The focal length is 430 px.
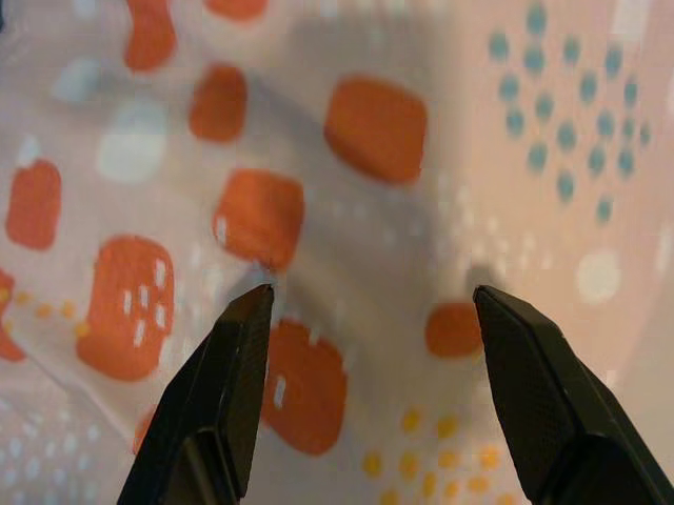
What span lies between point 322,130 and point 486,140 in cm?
4.5

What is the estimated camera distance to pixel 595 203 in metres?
0.12

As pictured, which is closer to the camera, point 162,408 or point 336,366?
point 162,408

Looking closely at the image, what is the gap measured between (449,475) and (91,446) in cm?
11.0

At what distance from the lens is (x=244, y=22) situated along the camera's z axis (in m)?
0.12

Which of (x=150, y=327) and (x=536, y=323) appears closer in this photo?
(x=536, y=323)

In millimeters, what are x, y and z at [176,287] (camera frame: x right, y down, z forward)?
(-46, 12, 124)

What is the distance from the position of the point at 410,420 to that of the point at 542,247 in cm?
6.2

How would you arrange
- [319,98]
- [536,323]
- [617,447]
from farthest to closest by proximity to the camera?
1. [319,98]
2. [536,323]
3. [617,447]

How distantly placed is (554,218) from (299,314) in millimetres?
78

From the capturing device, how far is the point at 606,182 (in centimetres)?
12.4

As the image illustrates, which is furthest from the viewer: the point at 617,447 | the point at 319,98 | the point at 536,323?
the point at 319,98

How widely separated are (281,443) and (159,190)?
7.9 centimetres

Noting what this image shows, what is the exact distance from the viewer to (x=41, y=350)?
13.0 cm

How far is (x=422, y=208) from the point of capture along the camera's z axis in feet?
0.39

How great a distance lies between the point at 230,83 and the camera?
0.390ft

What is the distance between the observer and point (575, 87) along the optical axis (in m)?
0.12

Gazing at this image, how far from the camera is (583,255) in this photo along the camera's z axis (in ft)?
0.41

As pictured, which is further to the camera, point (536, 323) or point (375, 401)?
point (375, 401)

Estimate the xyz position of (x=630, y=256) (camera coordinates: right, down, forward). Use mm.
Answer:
(86, 2, 125)

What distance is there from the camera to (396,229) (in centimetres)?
11.8

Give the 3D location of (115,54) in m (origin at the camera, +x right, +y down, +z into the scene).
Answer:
(-0.063, -0.055, 0.122)

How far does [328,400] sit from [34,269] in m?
0.10
